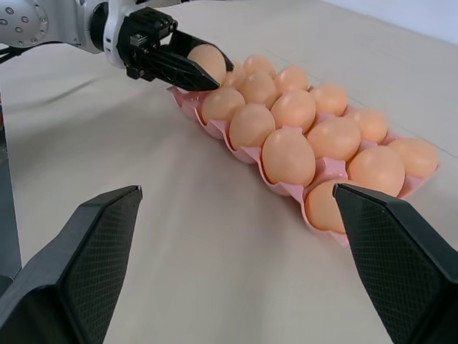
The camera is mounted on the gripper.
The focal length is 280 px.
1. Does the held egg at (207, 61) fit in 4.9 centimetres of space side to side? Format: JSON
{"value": true}
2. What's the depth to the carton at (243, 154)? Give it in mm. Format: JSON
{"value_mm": 241}
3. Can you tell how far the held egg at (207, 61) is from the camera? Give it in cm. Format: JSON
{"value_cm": 26.1}
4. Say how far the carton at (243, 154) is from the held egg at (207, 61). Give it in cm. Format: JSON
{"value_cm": 9.6}
